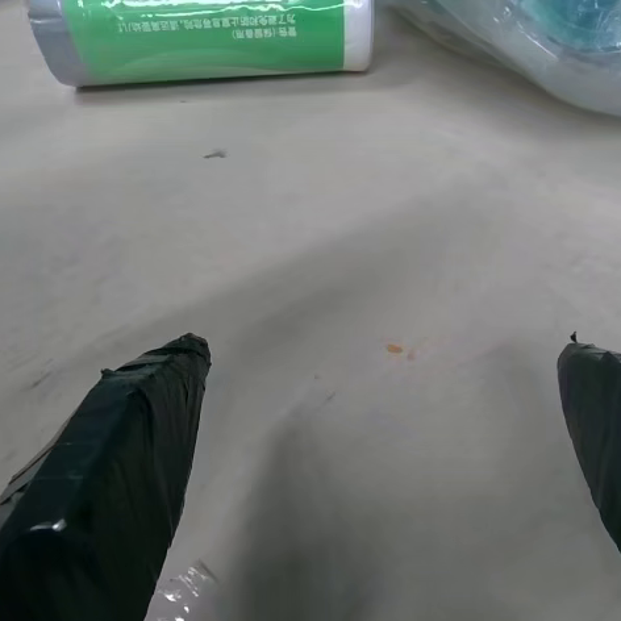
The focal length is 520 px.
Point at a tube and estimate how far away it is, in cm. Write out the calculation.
Location: (198, 37)
Endpoints: (37, 44), (371, 44)
Apparent size = 371 − 37 = 334 px
True size ≈ 14.5 cm
Distance = focal length × true size / apparent size = 520 × 14.5 / 334 = 22.6 cm
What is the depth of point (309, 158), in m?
0.200
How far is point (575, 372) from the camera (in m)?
0.093
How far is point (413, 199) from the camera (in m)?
0.178
